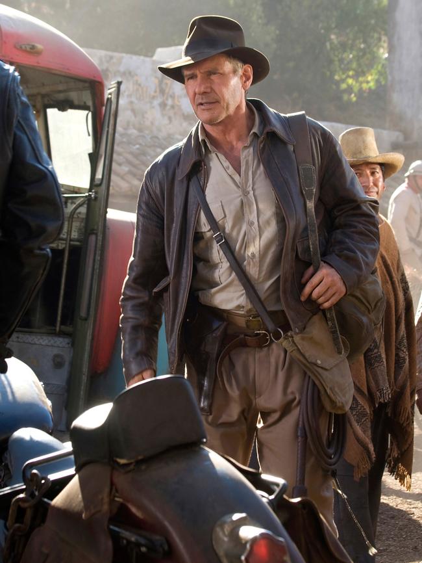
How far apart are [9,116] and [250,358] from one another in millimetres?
1282

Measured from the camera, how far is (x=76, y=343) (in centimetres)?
542

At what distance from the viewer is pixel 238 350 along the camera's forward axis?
318cm

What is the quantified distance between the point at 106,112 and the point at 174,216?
2251mm

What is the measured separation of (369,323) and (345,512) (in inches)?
46.4

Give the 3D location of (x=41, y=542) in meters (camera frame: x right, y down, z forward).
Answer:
(-0.32, 0.49, 1.75)

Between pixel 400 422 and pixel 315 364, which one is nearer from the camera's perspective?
pixel 315 364

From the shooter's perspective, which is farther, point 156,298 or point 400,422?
point 400,422

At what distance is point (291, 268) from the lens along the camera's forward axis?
3.04 metres

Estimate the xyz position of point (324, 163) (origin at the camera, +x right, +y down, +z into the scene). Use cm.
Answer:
(39, -41, 325)

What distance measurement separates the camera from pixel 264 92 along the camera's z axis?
30.1 metres

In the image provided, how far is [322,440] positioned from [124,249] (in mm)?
2753

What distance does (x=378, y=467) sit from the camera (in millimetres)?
4246

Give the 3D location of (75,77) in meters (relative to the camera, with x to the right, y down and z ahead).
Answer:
(-0.83, -1.26, 5.78)

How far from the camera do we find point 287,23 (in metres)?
30.2

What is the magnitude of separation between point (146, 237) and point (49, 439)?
1173 mm

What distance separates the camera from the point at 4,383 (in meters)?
2.56

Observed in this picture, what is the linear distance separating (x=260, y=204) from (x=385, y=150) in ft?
61.8

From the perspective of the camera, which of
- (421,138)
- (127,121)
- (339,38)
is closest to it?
(127,121)

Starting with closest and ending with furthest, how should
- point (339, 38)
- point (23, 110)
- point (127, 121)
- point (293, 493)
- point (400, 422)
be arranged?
point (23, 110) < point (293, 493) < point (400, 422) < point (127, 121) < point (339, 38)

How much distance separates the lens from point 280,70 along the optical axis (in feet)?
99.1

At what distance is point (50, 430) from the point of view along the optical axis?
8.33ft

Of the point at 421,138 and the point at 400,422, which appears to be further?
the point at 421,138
